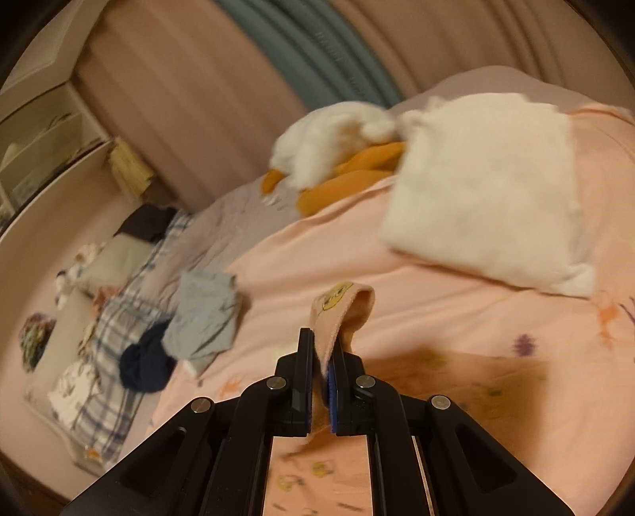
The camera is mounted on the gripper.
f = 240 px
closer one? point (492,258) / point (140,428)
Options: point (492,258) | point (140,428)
point (492,258)
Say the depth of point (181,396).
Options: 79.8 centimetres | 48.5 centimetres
48.5 centimetres
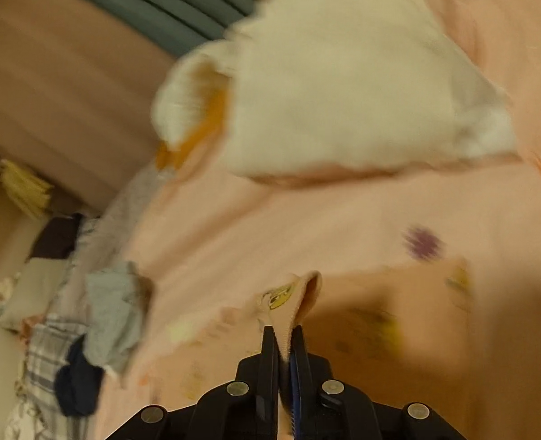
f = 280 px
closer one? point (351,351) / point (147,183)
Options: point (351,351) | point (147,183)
point (351,351)
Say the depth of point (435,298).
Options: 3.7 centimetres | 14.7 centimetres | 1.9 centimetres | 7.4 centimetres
14.7 centimetres
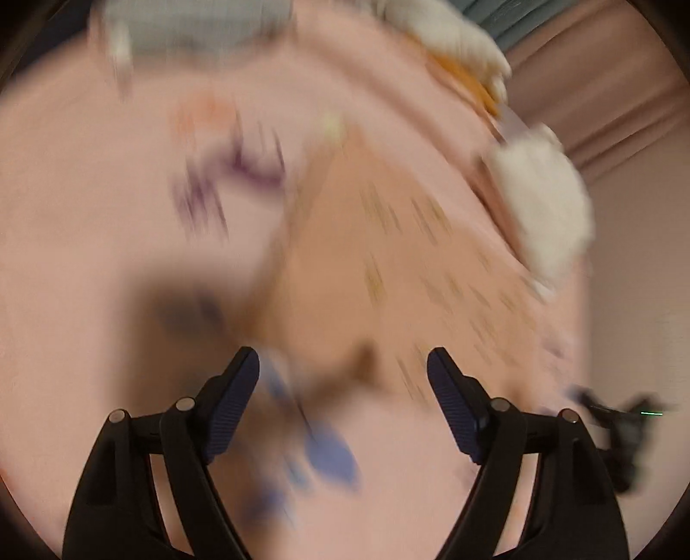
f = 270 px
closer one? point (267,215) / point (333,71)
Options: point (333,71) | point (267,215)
point (267,215)
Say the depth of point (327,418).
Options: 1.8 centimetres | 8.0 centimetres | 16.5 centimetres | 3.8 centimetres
16.5 centimetres
